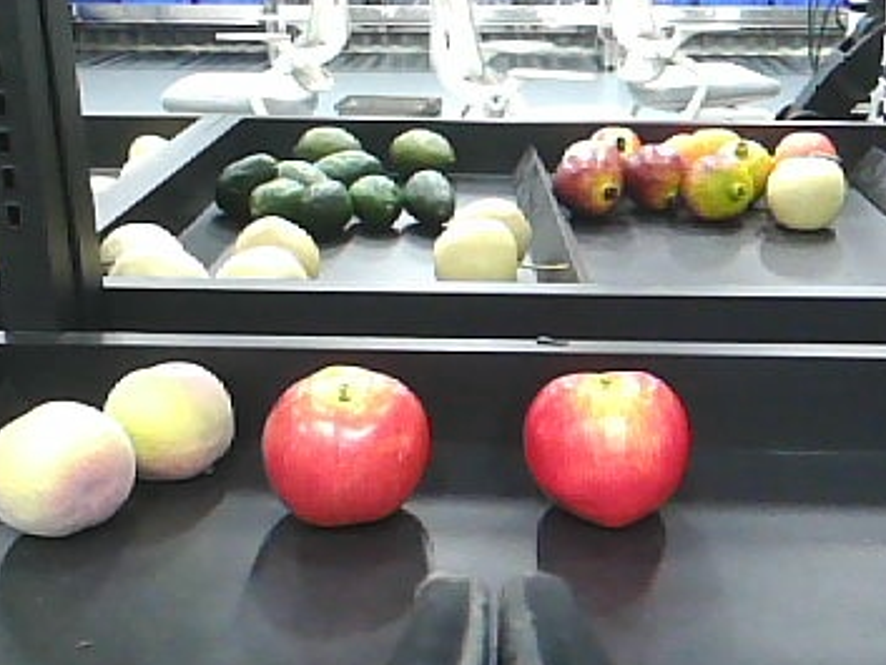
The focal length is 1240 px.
The yellow fruit at (176, 410) — how wide is it in reality?
(A) 15.8 centimeters (B) 10.4 centimeters (C) 6.8 centimeters
C
